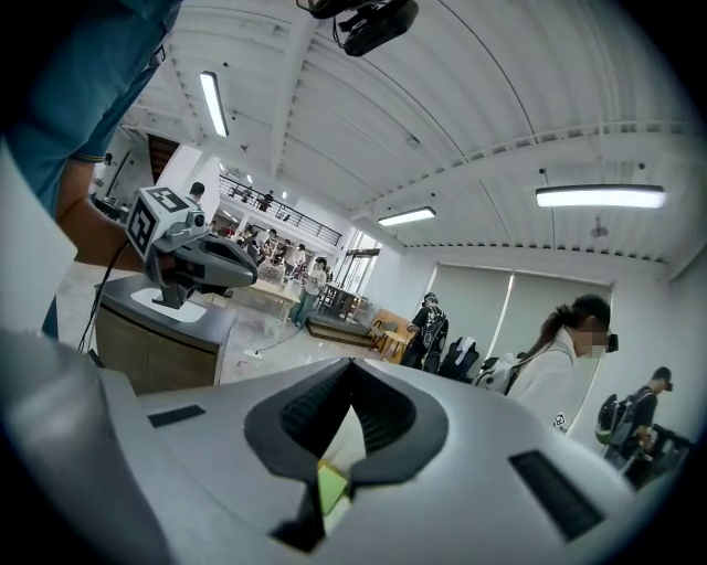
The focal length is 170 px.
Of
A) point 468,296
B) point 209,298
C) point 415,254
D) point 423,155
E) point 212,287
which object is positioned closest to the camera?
point 212,287

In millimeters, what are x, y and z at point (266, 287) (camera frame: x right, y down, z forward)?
(-1305, 82, 2329)

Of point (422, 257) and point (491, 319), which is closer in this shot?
point (491, 319)

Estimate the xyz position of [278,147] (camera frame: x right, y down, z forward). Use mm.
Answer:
(-1088, -1943, 1908)

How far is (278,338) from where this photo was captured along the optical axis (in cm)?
234.3

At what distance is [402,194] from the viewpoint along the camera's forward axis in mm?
2134

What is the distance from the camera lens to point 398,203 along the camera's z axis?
255.8cm

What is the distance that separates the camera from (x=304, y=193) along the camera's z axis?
302.6 cm

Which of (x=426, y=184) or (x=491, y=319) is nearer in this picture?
(x=426, y=184)

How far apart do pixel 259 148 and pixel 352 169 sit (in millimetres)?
1673

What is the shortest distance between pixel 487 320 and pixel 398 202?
2500 millimetres

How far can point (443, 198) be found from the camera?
1948 mm

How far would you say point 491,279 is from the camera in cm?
251.3

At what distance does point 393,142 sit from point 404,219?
109.6cm

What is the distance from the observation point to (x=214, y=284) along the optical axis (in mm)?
187

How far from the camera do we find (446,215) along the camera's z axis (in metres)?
2.30

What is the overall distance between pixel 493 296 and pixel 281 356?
3457mm

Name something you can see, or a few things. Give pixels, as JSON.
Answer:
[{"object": "book", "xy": [328, 486]}]
